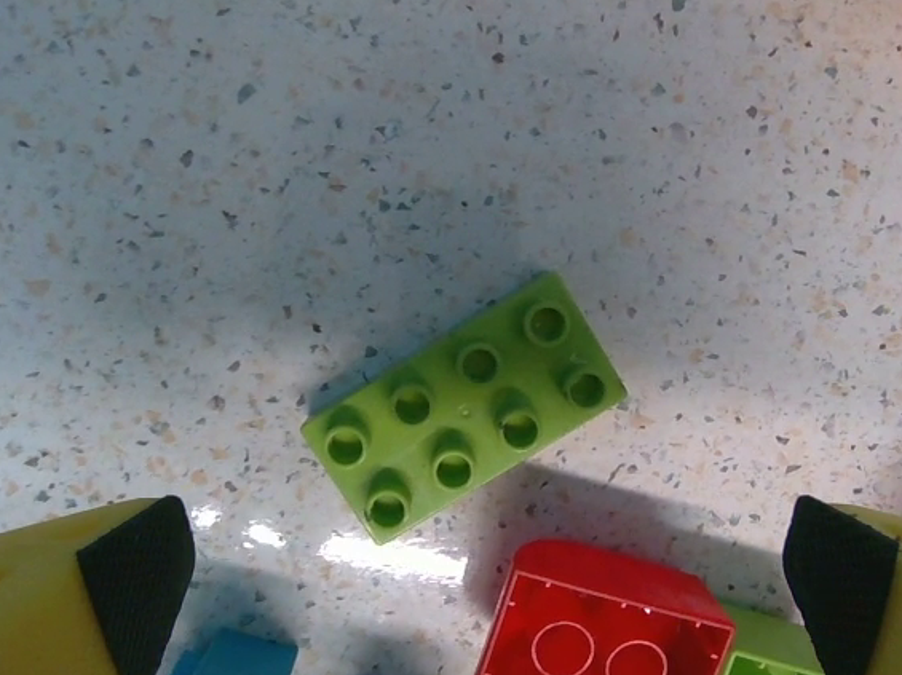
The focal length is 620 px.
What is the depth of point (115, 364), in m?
0.136
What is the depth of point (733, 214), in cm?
13.9
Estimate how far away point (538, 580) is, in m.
0.126
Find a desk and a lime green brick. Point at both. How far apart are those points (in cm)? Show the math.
Desk: pixel (289, 115), depth ~ 13.2 cm
Lime green brick: pixel (465, 402), depth ~ 13.1 cm
Offset across the image ~ 7.2 cm
Depth offset = 13.2 - 13.1 = 0.1 cm
Distance = sqrt(offset across the image**2 + depth offset**2) = sqrt(7.2**2 + 0.1**2) = 7.2 cm
